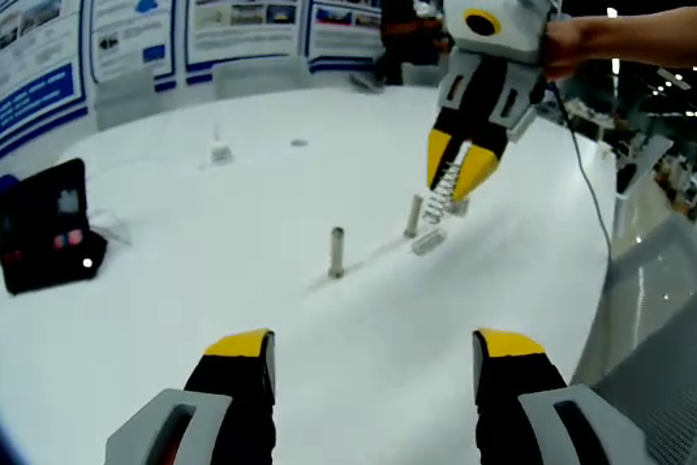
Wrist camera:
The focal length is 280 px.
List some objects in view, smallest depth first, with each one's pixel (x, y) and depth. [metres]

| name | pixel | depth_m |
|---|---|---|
| small metal cylinder | [336, 270] | 0.269 |
| small metal cylinder | [429, 241] | 0.335 |
| small metal cylinder | [412, 228] | 0.337 |
| small metal cylinder | [459, 209] | 0.400 |
| white chair | [236, 78] | 0.906 |

